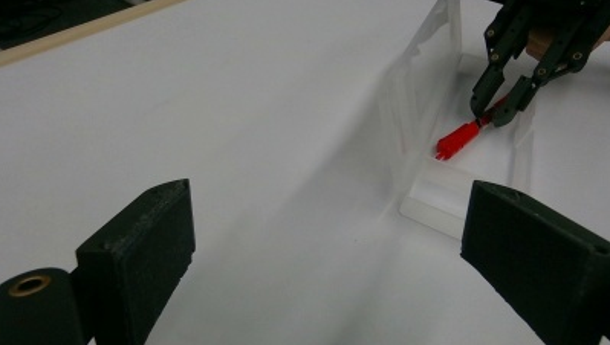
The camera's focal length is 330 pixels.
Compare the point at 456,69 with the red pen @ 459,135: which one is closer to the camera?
The red pen @ 459,135.
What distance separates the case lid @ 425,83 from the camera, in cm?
23.9 cm.
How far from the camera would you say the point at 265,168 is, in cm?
24.4 cm.
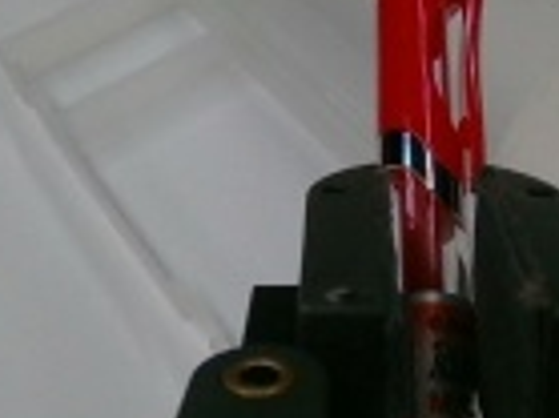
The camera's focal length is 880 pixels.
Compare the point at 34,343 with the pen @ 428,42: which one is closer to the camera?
The pen @ 428,42.
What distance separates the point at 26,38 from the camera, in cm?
30.4 cm.
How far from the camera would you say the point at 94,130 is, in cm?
29.1 cm.
